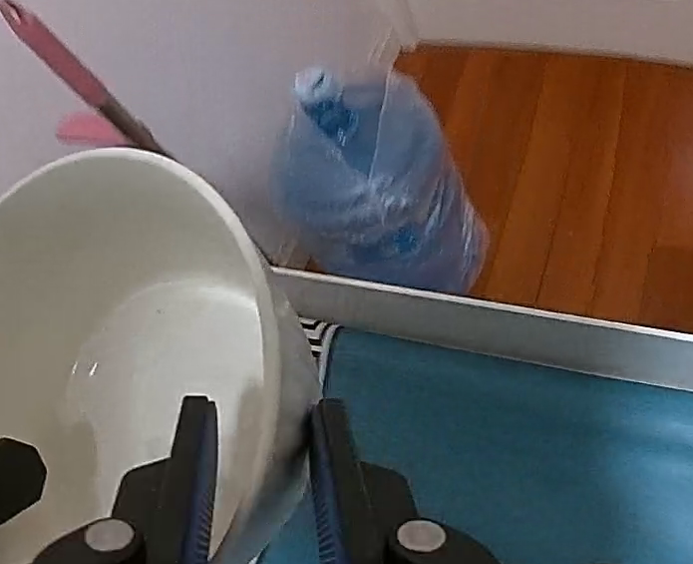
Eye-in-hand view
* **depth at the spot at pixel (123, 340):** 17.0 centimeters
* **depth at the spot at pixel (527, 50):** 133.0 centimeters
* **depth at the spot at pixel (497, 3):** 128.0 centimeters
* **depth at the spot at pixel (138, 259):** 16.3 centimeters
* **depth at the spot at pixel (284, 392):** 11.1 centimeters
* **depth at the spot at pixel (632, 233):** 104.1 centimeters
